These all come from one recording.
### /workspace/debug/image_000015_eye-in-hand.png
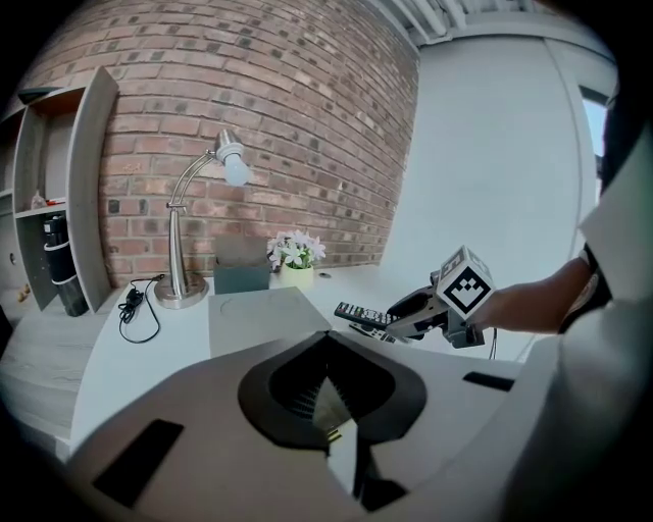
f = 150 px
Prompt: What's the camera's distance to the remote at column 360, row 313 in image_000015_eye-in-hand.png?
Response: roughly 29.5 cm

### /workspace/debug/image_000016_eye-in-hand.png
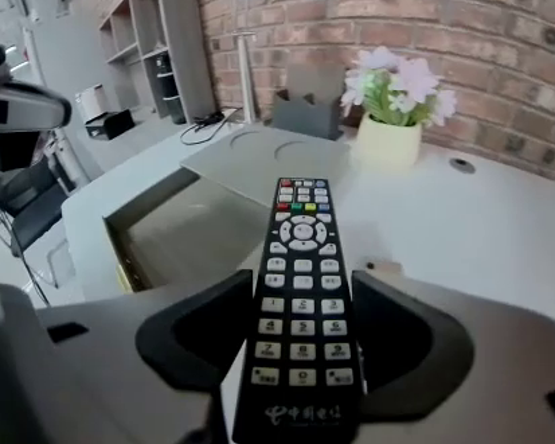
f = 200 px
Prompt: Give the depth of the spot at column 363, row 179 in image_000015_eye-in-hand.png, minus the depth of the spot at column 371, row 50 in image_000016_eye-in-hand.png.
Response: 41.1 cm

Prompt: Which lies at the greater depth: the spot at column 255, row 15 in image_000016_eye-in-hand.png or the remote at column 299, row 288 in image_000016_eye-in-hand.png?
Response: the spot at column 255, row 15 in image_000016_eye-in-hand.png

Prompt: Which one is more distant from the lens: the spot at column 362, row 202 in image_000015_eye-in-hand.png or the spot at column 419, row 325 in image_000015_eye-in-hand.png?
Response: the spot at column 362, row 202 in image_000015_eye-in-hand.png

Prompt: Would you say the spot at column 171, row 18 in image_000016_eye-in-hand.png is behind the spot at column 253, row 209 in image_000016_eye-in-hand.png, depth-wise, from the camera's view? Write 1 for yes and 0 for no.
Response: 1

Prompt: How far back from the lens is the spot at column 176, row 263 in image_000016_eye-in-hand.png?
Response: roughly 25.4 cm

